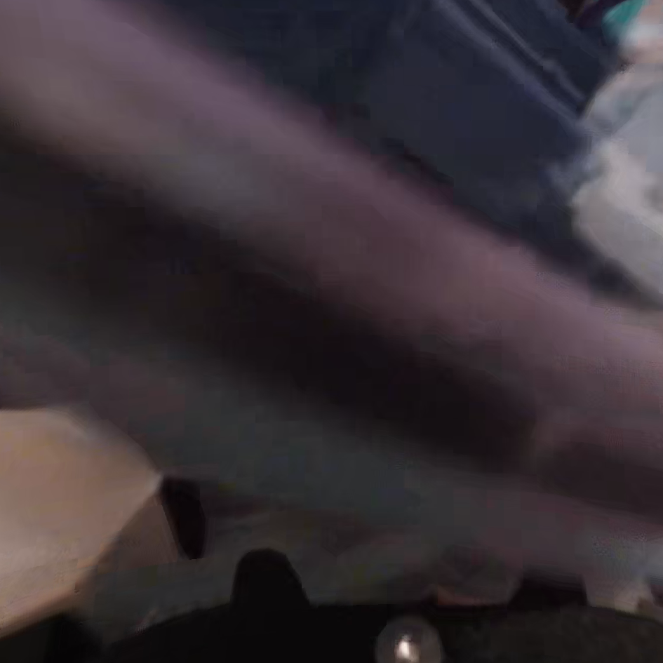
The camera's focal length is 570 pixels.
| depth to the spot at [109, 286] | 0.05 meters |
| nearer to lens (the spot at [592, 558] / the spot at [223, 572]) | the spot at [592, 558] |
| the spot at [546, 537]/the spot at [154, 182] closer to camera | the spot at [154, 182] |
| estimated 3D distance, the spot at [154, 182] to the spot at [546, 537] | 0.05 meters |
